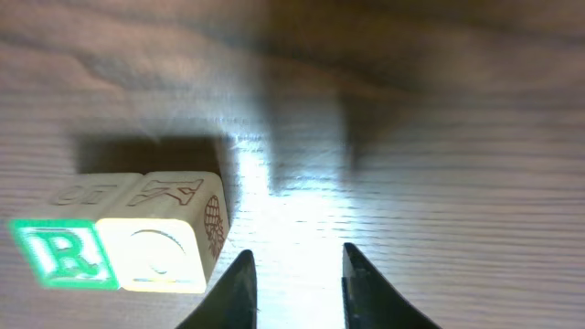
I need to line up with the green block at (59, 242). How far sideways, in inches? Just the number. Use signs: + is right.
-3
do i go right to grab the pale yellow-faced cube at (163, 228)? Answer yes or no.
no
